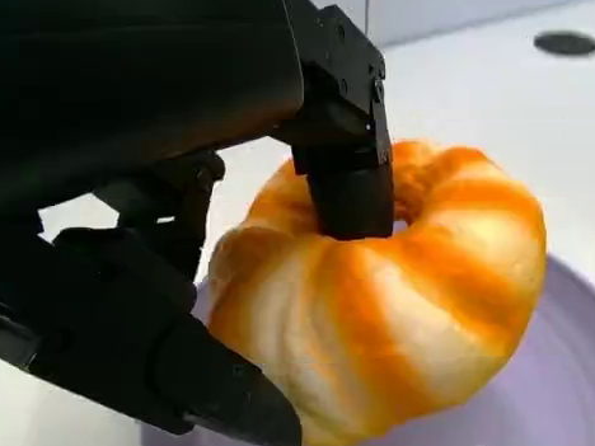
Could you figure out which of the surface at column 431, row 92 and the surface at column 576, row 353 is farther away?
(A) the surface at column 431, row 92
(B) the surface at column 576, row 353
(A)
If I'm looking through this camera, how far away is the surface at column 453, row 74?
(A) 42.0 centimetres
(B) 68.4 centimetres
(A)
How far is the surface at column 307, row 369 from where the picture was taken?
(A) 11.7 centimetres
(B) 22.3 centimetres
(A)
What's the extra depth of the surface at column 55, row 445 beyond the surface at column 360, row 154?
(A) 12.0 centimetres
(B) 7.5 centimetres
(B)
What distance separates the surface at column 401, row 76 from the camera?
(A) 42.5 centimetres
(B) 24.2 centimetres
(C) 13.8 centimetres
(A)
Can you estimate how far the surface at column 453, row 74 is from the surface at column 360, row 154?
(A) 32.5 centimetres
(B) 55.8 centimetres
(A)
